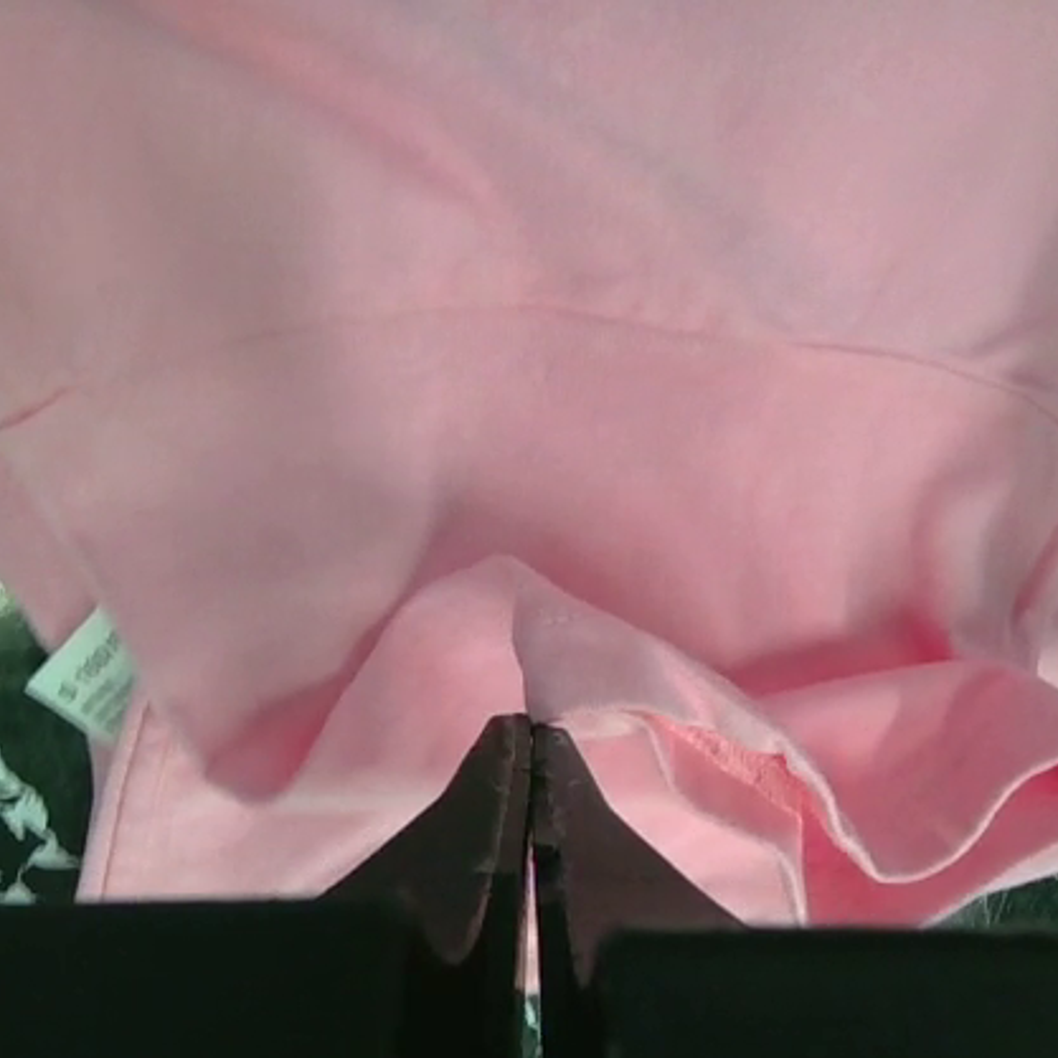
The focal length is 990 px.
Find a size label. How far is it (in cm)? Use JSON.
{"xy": [82, 683], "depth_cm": 17.2}
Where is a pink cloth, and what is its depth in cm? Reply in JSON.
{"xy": [815, 404], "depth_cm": 18.3}
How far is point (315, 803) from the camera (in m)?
0.175
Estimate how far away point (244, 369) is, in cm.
14.9
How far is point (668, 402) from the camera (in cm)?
17.5
